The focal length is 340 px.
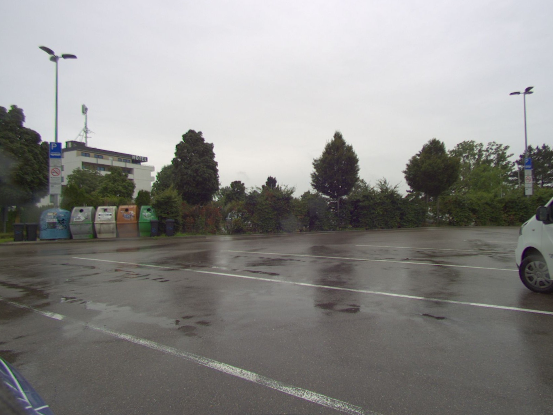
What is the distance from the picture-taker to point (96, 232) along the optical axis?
18622 millimetres

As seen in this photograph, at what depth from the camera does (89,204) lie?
66.7ft

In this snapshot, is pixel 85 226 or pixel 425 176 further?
pixel 425 176

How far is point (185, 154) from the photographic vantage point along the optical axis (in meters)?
23.4

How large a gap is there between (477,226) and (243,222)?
55.9 ft

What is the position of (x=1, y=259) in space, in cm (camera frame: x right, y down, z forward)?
(-937, 171, 1204)

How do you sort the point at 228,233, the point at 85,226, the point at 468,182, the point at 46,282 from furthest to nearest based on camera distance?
the point at 468,182
the point at 228,233
the point at 85,226
the point at 46,282

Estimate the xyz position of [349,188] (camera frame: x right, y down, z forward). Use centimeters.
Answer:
(489, -121, 2286)

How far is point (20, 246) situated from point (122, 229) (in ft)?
14.7

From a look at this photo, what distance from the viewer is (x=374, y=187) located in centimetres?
2340

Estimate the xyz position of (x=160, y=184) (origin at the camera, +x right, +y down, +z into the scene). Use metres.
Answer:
(-20.84, -4.01, 62.59)

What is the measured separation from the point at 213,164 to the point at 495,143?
54.1 meters

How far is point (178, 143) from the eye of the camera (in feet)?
81.0

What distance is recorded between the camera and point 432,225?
24.7 meters

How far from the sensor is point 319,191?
23238 mm

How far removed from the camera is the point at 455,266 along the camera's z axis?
843cm

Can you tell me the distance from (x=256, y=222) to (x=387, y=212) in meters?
9.04

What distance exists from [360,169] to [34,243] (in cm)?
1898

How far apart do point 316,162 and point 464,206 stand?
11.5 meters

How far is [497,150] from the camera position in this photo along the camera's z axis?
191 feet

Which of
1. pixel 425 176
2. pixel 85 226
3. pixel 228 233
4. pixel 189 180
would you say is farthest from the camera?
pixel 425 176

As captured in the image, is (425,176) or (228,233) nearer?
(228,233)

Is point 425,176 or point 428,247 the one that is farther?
point 425,176
